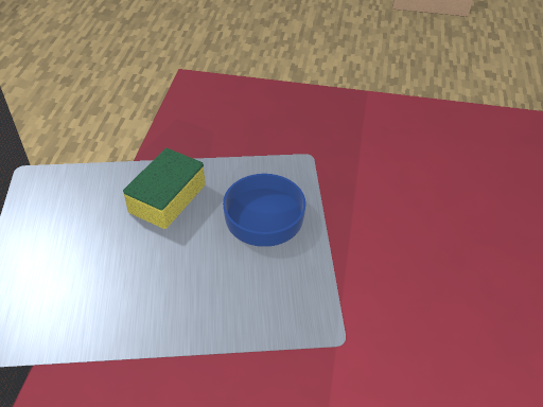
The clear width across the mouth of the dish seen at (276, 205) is 9.0 cm.
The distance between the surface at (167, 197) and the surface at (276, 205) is 13.2 cm.
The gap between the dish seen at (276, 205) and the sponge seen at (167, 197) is 4.0 cm.
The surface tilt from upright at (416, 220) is 90°.
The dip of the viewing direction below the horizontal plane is 47°.
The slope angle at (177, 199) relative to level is 88°.
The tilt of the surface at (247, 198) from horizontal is 1°.
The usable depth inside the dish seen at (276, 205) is 2.2 cm.
